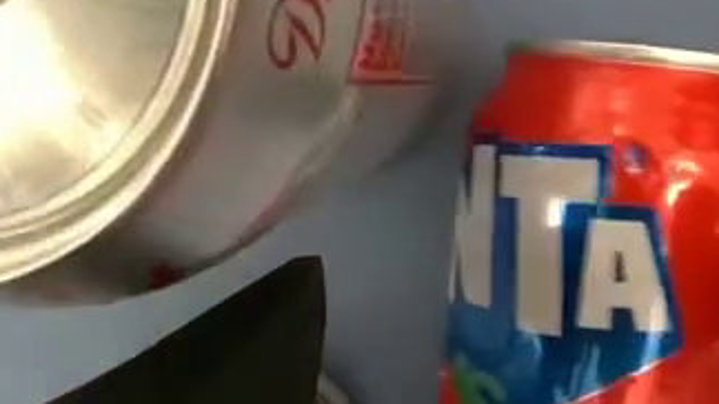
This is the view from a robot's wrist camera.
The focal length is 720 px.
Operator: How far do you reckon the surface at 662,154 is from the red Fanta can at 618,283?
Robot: 2 cm
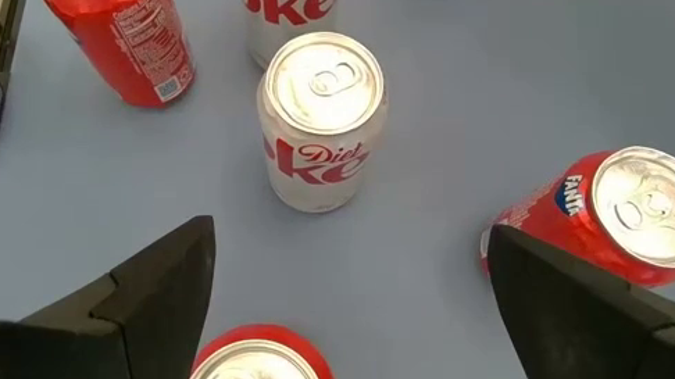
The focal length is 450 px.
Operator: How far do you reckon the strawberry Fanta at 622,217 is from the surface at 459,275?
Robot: 12 cm
